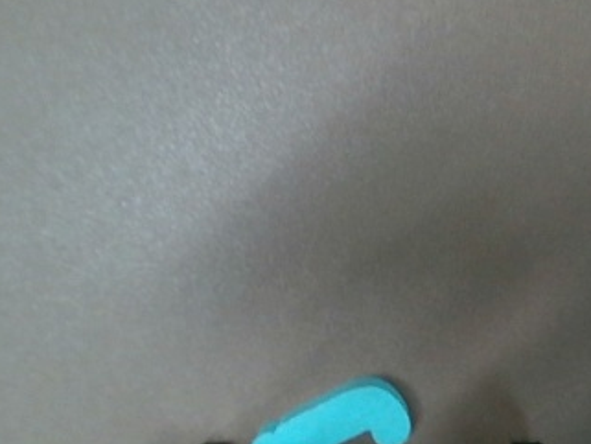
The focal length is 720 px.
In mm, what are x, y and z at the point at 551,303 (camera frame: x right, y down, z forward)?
(55, 18, 148)

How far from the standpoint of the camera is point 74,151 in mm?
159

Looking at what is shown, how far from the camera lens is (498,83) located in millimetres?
147

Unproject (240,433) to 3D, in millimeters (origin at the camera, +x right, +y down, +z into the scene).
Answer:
(-11, 45, 158)

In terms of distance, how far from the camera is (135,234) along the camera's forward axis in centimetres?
15.8

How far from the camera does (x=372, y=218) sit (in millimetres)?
152

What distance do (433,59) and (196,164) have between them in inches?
2.16

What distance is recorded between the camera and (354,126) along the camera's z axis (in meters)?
0.151

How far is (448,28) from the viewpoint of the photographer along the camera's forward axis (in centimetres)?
14.7

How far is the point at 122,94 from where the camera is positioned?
0.157 metres

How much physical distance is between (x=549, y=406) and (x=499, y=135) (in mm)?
60

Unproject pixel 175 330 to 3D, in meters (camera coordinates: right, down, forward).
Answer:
(-0.025, 0.023, 0.158)

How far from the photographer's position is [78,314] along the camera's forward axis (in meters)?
0.161

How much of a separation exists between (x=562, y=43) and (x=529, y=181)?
30 millimetres

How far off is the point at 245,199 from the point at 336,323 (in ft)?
0.107

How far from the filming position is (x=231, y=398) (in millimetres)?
158

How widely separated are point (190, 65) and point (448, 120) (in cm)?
5.5

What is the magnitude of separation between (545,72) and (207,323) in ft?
0.295
